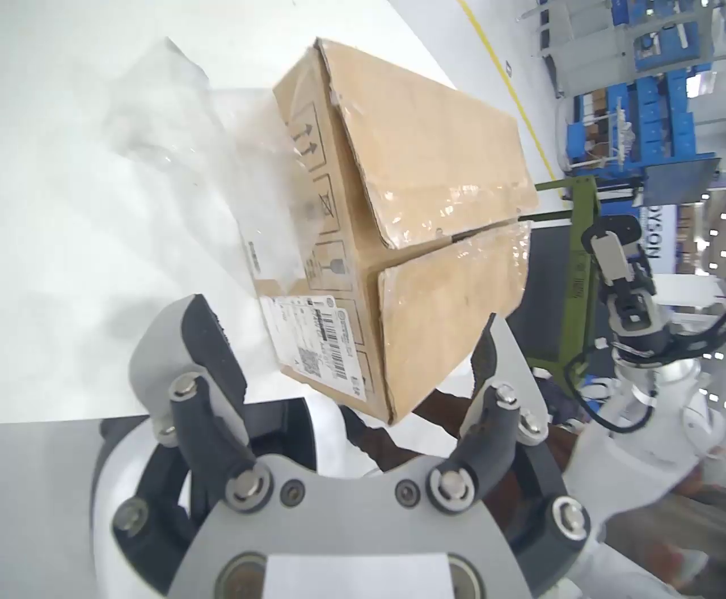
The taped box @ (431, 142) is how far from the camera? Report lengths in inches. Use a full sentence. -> The distance from the camera to the taped box @ (431, 142) is 7.5 inches.
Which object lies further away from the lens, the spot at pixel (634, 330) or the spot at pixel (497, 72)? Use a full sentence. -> Depth comparison of the spot at pixel (634, 330) and the spot at pixel (497, 72): the farther is the spot at pixel (497, 72).
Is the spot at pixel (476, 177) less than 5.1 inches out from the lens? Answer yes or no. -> no
